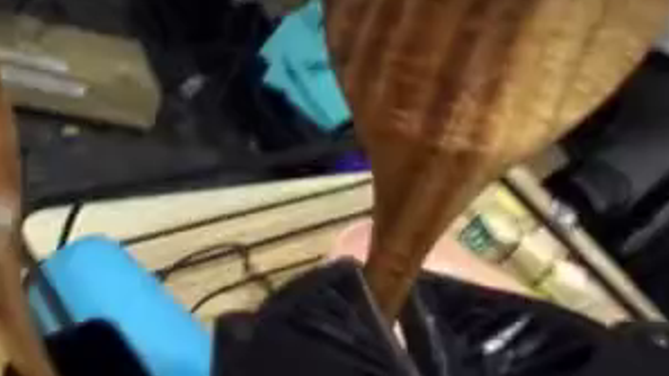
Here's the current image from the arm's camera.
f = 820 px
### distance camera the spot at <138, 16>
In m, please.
I'd estimate 2.52 metres.

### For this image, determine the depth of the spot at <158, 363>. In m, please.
Somewhere near 0.35 metres.

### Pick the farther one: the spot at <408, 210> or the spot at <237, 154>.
The spot at <237, 154>, it's more distant.

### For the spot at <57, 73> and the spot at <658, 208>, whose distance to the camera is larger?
The spot at <658, 208>, it's more distant.

